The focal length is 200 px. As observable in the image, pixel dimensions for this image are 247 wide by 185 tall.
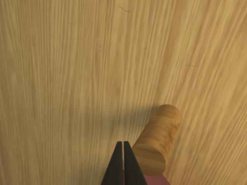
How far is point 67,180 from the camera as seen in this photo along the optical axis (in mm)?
306

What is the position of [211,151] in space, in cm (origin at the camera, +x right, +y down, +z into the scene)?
(8.2, 5.5, 19.1)

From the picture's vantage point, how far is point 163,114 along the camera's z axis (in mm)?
174

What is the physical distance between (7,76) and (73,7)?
0.485 ft

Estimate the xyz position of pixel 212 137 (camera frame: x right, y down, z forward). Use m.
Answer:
(0.081, 0.041, 0.186)

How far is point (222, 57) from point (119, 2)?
3.81 inches

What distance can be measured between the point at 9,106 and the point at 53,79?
4.25 inches

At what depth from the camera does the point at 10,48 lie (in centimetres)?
25.4

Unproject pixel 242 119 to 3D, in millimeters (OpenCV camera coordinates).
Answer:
(98, 22, 169)

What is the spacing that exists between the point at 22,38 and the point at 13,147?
0.631 ft

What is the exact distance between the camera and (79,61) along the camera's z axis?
0.712ft

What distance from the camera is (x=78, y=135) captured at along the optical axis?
260 millimetres

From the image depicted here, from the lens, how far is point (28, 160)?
33.2 centimetres

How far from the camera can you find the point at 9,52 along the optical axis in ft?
0.844

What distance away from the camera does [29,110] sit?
0.283 m

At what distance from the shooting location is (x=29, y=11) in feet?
0.725
